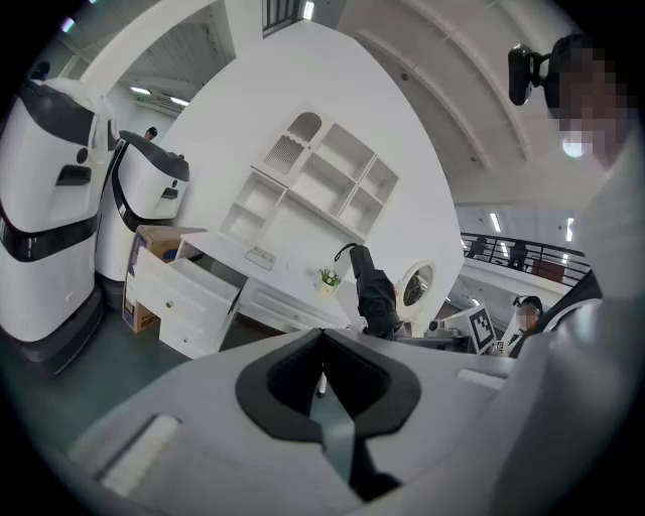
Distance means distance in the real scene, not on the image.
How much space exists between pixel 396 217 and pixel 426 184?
0.66m

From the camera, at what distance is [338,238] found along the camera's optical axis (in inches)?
55.07

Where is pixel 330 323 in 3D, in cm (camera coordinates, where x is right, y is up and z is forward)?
(4.1, -39.5, 85.1)

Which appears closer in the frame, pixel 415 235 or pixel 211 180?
pixel 211 180

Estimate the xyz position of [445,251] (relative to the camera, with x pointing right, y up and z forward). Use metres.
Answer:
(1.765, 0.067, 1.838)

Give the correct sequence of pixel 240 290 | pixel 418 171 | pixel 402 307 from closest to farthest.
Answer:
pixel 240 290
pixel 418 171
pixel 402 307

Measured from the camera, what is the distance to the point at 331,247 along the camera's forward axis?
1.40 metres

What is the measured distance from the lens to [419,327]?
199.4 cm

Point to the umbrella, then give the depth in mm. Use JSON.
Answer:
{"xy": [374, 293], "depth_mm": 207}

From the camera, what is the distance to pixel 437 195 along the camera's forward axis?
1.62 metres

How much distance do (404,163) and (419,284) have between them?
151.8 centimetres

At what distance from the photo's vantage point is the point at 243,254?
0.89m

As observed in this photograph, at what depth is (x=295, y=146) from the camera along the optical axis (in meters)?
0.95

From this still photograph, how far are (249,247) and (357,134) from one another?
4.804ft

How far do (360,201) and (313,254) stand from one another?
663 mm

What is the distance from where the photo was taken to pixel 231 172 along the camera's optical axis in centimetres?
108.9

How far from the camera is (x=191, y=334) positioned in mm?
413

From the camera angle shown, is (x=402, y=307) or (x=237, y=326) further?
(x=402, y=307)

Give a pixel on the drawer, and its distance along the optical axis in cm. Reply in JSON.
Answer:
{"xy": [187, 293], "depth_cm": 39.8}
